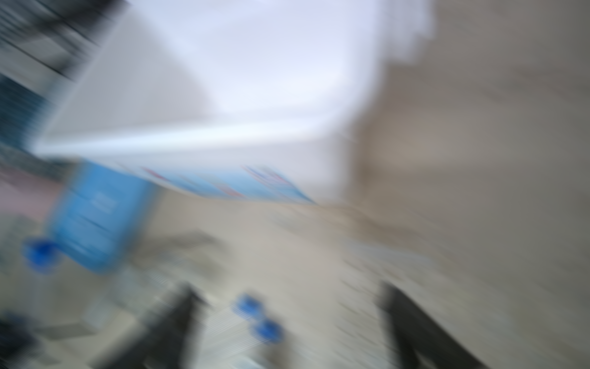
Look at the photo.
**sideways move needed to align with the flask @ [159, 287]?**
5.4 inches to the left

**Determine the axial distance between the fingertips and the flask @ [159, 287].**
Around 3.5 inches

